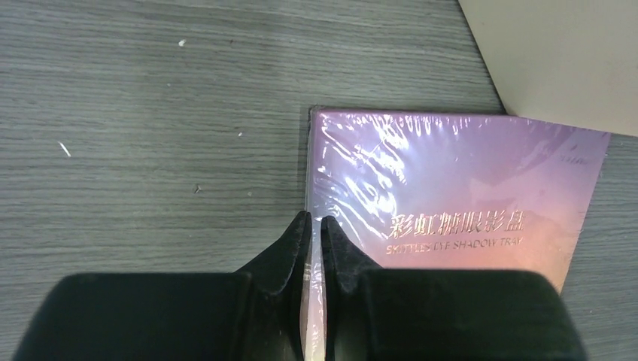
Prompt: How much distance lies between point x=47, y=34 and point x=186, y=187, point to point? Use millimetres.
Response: 80

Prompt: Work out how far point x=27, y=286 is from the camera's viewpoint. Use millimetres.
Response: 156

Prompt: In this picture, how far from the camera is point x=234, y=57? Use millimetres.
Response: 143

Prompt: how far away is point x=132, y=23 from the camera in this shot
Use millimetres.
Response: 131

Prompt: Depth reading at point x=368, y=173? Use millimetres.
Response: 164

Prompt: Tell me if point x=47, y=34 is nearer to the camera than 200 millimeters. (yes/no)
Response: Yes

